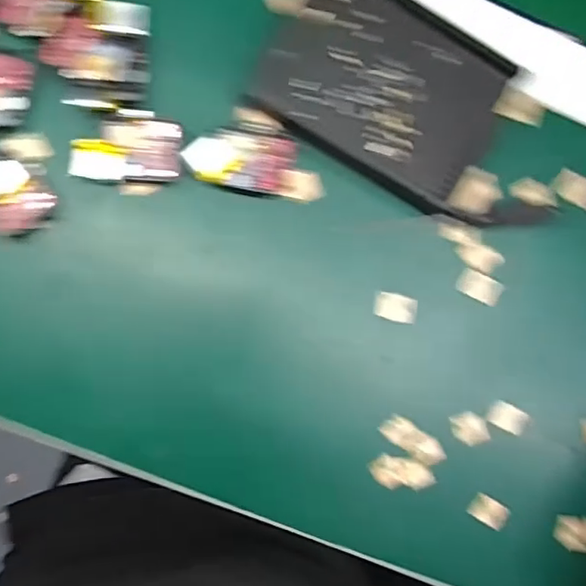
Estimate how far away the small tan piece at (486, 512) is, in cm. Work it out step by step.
Edge pixels: (471, 501), (506, 523)
Real size ~ 2.7 cm
Size in the image = sqrt((506 - 471)**2 + (523 - 501)**2) = 41 px
Focal length ~ 570 px
Distance = focal length * real size / size in the image = 570 * 2.7 / 41 = 37.5 cm
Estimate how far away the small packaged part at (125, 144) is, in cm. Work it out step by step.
Edge pixels: (70, 147), (181, 149)
Real size ~ 6.3 cm
Size in the image = sqrt((181 - 70)**2 + (149 - 147)**2) = 111 px
Distance = focal length * real size / size in the image = 570 * 6.3 / 111 = 32.4 cm
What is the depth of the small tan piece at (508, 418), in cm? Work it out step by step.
Edge pixels: (488, 408), (526, 427)
Real size ~ 2.6 cm
Size in the image = sqrt((526 - 488)**2 + (427 - 408)**2) = 42 px
Distance = focal length * real size / size in the image = 570 * 2.6 / 42 = 35.3 cm
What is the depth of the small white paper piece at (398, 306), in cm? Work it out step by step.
Edge pixels: (374, 302), (416, 314)
Real size ~ 2.7 cm
Size in the image = sqrt((416 - 374)**2 + (314 - 302)**2) = 44 px
Distance = focal length * real size / size in the image = 570 * 2.7 / 44 = 35.0 cm
